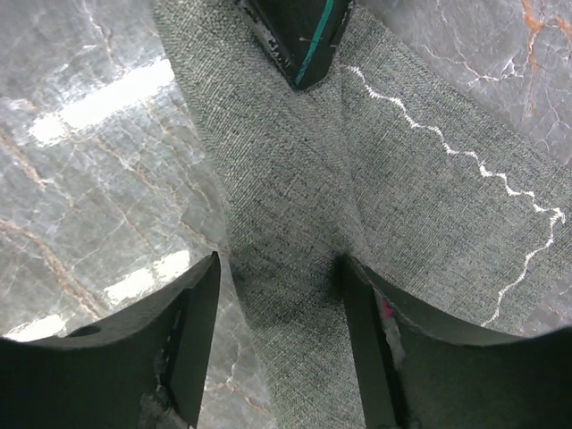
> So how far away from us is pixel (193, 138) in this picture? I need it in m. Digits only.
0.149
> What's the depth of pixel (332, 65) in this frame? I need it in m. Digits only.
0.141
> Could you tell me how far apart pixel (326, 20) and pixel (65, 198) really are? I need it in m. Digits only.
0.128
